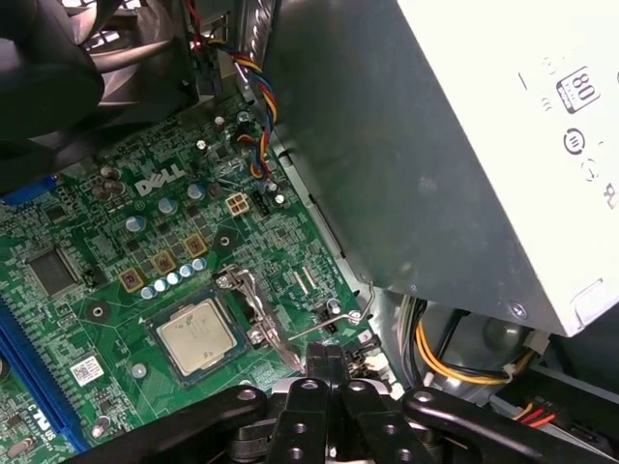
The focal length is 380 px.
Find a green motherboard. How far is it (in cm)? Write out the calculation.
Pixel: (123, 246)
Endpoints: (35, 352), (303, 204)
Apparent size = sqrt((303 - 35)^2 + (352 - 204)^2) = 306 px
Actual size: about 16.1 cm
Depth = focal length * actual size / apparent size = 380 * 16.1 / 306 = 20.0 cm
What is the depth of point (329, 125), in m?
0.156
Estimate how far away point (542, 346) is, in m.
0.250
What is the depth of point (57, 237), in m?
0.197
